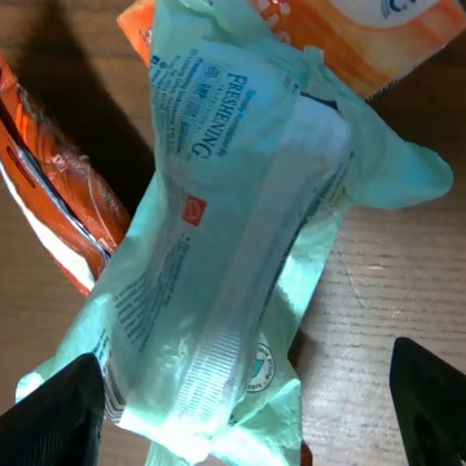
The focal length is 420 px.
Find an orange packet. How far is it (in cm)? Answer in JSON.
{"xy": [74, 211], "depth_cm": 12.9}
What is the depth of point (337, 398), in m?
0.158
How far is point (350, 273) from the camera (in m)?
0.145
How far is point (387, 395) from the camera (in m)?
0.154
